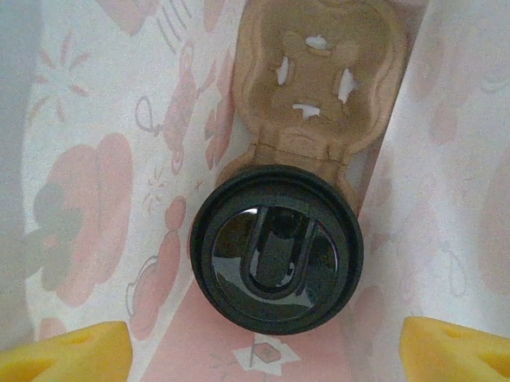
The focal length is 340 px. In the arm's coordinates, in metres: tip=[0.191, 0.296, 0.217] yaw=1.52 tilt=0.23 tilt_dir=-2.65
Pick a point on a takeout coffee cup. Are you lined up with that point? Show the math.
Takeout coffee cup: pixel (277, 249)
Where the gripper would land: (281, 248)
Error right in the picture ≈ -0.002 m
Error up in the picture ≈ 0.000 m
Picture right, in the arm's axes = (cos(yaw), sin(yaw)) = (cos(1.52), sin(1.52)) = (0.051, 0.999)
Picture up, in the arm's axes = (-sin(yaw), cos(yaw)) = (-0.999, 0.051)
Move = error right · picture right + error up · picture up = -0.002 · (0.051, 0.999) + 0.000 · (-0.999, 0.051) = (0.000, -0.002) m
Target = tip + move = (0.191, 0.296) + (0.000, -0.002) = (0.191, 0.294) m
Length of the move = √(0.000² + (-0.002)²) = 0.002 m
Lined up (within 0.02 m)? 0.002 < 0.02, so yes
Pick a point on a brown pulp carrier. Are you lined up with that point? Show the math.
Brown pulp carrier: pixel (318, 53)
Where the gripper would land: (281, 248)
Error right in the picture ≈ 0.021 m
Error up in the picture ≈ 0.107 m
Picture right, in the arm's axes = (cos(yaw), sin(yaw)) = (cos(1.52), sin(1.52)) = (0.051, 0.999)
Picture up, in the arm's axes = (-sin(yaw), cos(yaw)) = (-0.999, 0.051)
Move = error right · picture right + error up · picture up = 0.021 · (0.051, 0.999) + 0.107 · (-0.999, 0.051) = (-0.106, 0.026) m
Target = tip + move = (0.191, 0.296) + (-0.106, 0.026) = (0.085, 0.322) m
Length of the move = √((-0.106)² + 0.026²) = 0.109 m
Lined up (within 0.02 m)? 0.109 ≥ 0.02, so no
